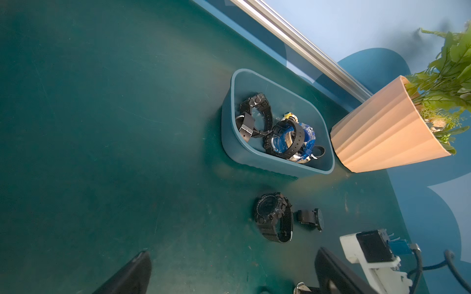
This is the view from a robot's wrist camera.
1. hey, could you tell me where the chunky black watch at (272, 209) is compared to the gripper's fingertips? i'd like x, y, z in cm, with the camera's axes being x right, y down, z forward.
(5.7, 2.7, 14.7)
